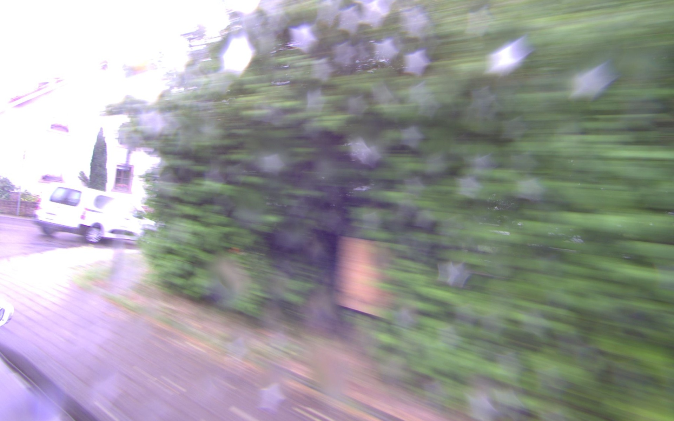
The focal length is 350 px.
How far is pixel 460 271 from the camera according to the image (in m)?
2.90

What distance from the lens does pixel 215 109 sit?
12.5 feet

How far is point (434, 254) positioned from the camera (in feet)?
9.91

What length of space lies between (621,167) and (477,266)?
3.52ft

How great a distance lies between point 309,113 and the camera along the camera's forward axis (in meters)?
3.17

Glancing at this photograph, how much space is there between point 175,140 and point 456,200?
3002mm

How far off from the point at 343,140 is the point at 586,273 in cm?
221

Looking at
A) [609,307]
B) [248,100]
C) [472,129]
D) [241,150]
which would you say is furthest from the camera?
[241,150]

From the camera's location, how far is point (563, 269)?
2233 mm

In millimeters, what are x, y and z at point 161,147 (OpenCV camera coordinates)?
(-2032, -797, 3982)

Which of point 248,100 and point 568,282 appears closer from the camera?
point 568,282

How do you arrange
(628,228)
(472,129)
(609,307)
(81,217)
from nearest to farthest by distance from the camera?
(628,228) < (609,307) < (472,129) < (81,217)

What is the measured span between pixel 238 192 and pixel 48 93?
2258cm

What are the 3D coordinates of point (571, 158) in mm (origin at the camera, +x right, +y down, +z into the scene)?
(1591, -403, 2362)

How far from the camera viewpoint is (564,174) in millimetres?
2448

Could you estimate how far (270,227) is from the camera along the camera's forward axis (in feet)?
12.1

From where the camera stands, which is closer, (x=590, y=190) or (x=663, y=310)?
(x=663, y=310)

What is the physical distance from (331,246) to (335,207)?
84cm

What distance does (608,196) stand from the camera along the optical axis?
212 centimetres

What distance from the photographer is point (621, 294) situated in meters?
2.03

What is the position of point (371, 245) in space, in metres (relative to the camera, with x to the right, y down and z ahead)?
(0.32, 0.24, 3.38)

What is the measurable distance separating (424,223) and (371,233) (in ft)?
1.56

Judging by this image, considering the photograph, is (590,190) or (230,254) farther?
(230,254)
